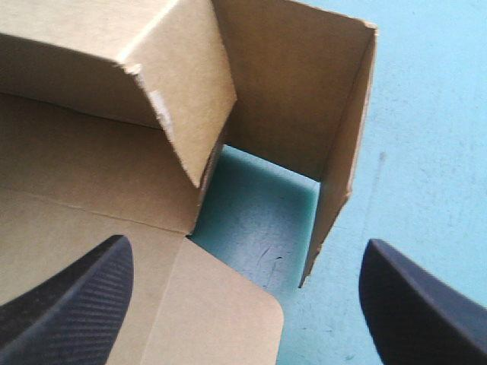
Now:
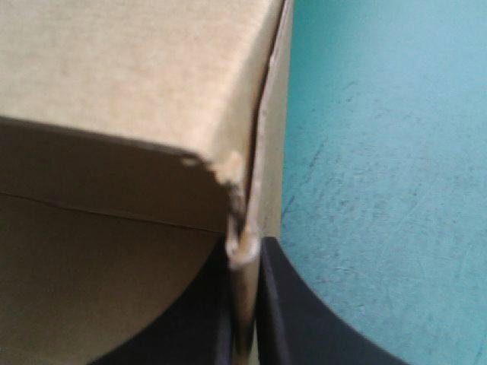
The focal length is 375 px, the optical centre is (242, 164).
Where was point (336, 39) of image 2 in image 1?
out of view
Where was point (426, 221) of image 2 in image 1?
hidden
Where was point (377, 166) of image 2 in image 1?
hidden
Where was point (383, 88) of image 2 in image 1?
hidden
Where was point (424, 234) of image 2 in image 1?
hidden
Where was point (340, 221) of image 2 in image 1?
hidden
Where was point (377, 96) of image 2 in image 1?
hidden
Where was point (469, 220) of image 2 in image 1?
hidden
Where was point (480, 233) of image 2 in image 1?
hidden
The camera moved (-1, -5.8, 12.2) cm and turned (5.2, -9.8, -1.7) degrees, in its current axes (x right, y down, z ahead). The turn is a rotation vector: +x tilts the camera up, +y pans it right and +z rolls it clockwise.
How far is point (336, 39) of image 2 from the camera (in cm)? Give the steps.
Same point in image 1: out of view, so can't triangulate
Depth by eye ≈ 38.7 cm
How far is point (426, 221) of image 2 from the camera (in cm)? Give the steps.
Same point in image 1: hidden, so can't triangulate
Depth by eye ≈ 26.8 cm
